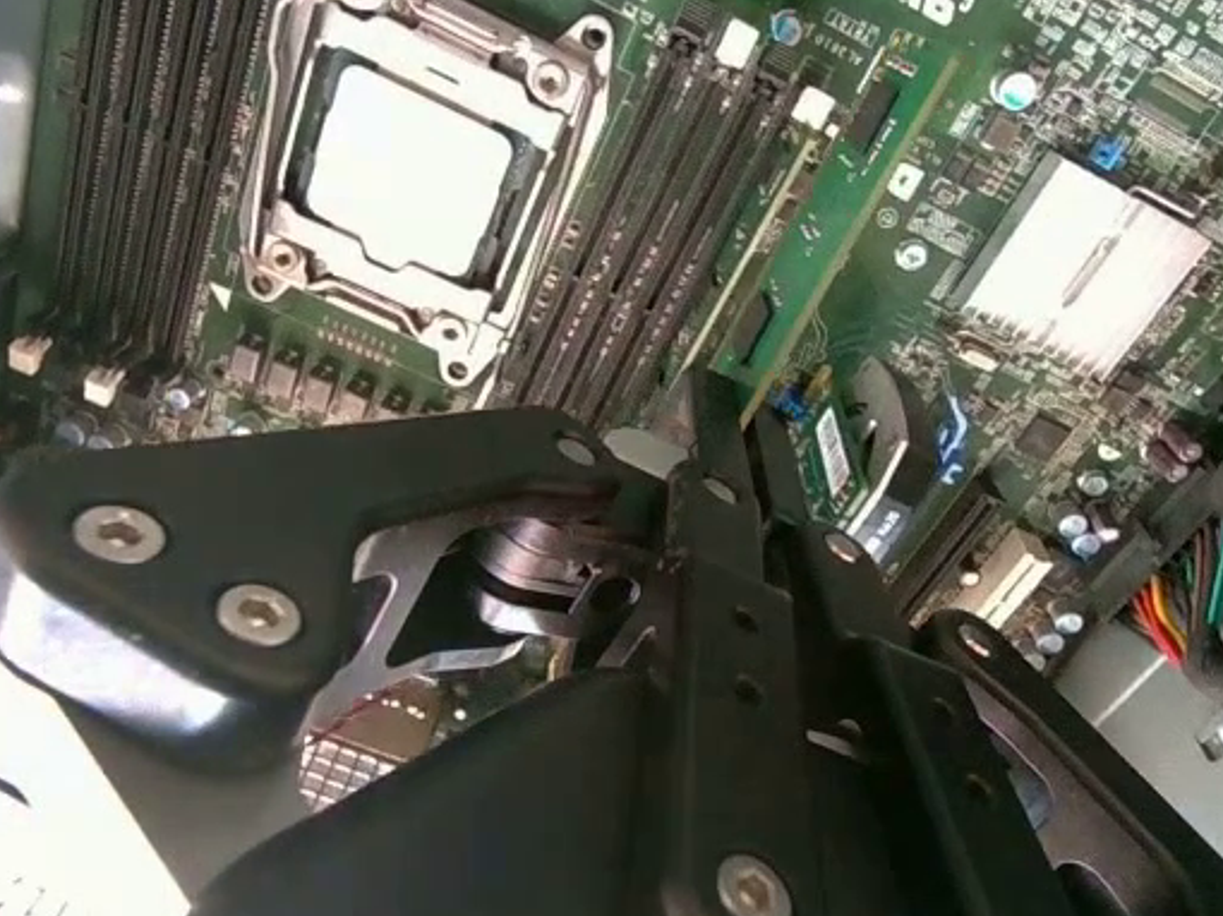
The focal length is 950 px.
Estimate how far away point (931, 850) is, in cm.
7.9
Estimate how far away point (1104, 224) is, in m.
0.224
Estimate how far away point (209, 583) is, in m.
0.074
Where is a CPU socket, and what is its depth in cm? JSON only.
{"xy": [428, 128], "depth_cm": 22.4}
